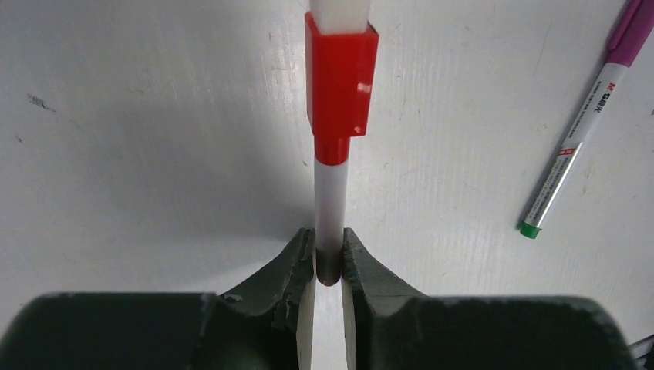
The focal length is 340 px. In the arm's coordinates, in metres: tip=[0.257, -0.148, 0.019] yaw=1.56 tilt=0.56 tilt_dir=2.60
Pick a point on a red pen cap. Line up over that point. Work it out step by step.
Red pen cap: pixel (342, 54)
Spot straight below the gripper: (327, 228)
Offset right in the image ≈ -0.014 m, ignoring height (the point only appears right of the landing spot because of the viewpoint)
Offset up in the image ≈ 0.073 m
Image right, in the arm's axes = (cos(yaw), sin(yaw)) = (cos(1.56), sin(1.56)) = (0.011, 1.000)
Image up, in the arm's axes = (-sin(yaw), cos(yaw)) = (-1.000, 0.011)
Move = offset right * image right + offset up * image up = -0.014 * (0.011, 1.000) + 0.073 * (-1.000, 0.011) = (-0.073, -0.013) m
Goal = tip + move = (0.257, -0.148) + (-0.073, -0.013) = (0.184, -0.161) m
Length of the move = sqrt((-0.073)^2 + (-0.013)^2) = 0.074 m
Lined up to begin with (within 0.02 m)? 0.074 >= 0.02, so no
